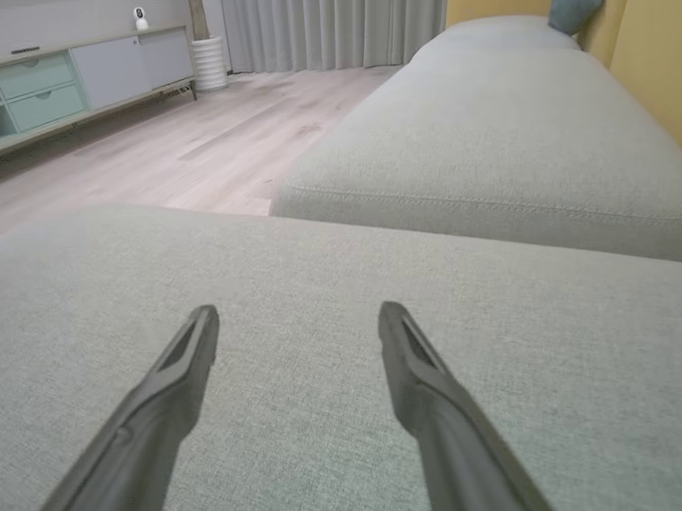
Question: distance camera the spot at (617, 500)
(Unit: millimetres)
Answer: Depth: 155 mm.

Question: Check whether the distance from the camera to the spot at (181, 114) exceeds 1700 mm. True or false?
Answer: True.

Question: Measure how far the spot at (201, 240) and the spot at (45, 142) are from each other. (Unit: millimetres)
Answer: They're about 2664 mm apart.

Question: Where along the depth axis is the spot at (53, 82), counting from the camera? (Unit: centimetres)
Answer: The depth is 193.1 cm.

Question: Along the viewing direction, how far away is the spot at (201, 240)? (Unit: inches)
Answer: It's about 14.7 in away.

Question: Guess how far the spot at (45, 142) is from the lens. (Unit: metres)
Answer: The spot at (45, 142) sits about 2.305 m away.

